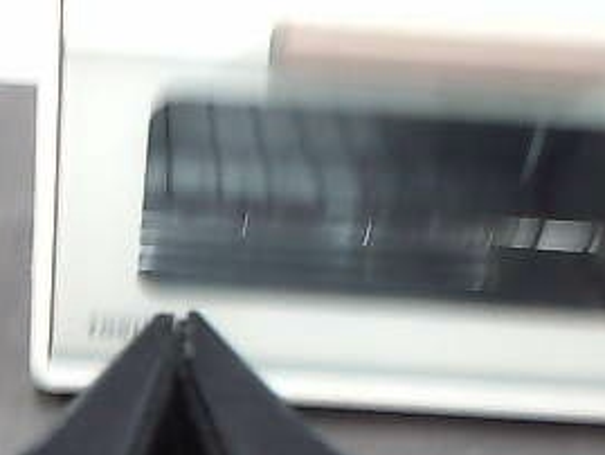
1. what depth is the spot at (390, 34) at
35.7 centimeters
2. What distance is the spot at (52, 206) from the camera at?
38.2 centimeters
3. Tell me the distance between the camera and the spot at (127, 221).
39.0 centimeters
4. Say the depth of the spot at (271, 264).
41.5 centimeters
5. Compute the depth of the spot at (394, 379) in camera coordinates.
44.6 centimeters
